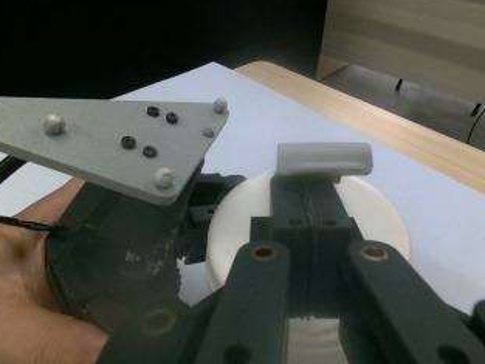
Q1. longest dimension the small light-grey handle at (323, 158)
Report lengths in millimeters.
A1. Approx. 28 mm

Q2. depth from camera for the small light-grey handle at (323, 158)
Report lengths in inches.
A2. Approx. 4.0 in

